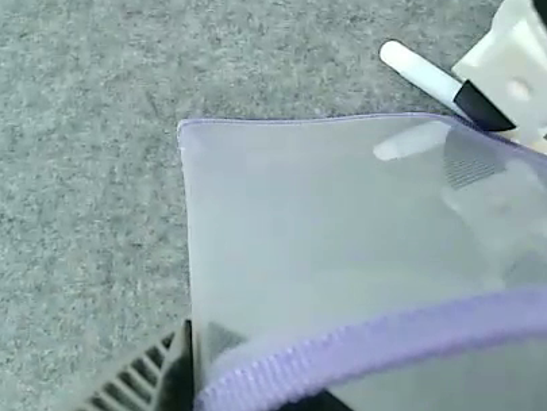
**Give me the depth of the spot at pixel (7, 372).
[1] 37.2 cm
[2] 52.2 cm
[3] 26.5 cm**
3

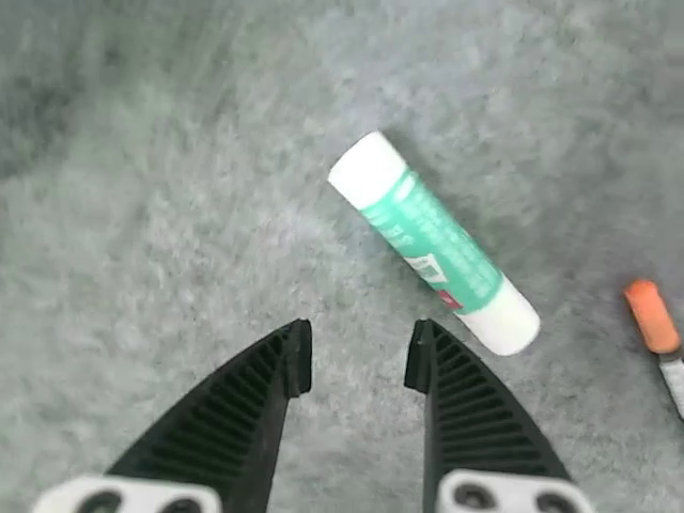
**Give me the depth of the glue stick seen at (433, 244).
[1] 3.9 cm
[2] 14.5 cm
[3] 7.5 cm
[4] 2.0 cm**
2

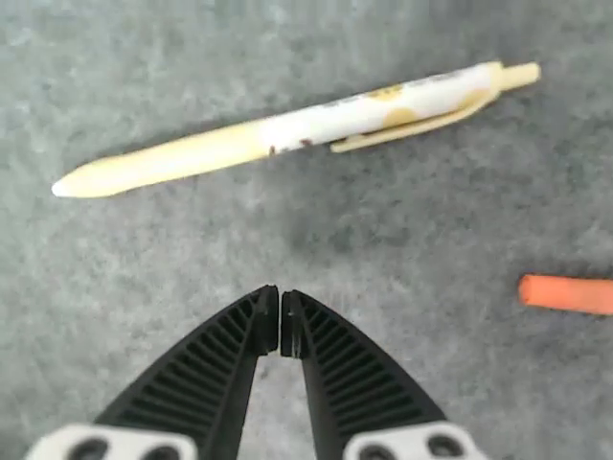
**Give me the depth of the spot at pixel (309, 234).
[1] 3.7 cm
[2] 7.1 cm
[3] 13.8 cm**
3

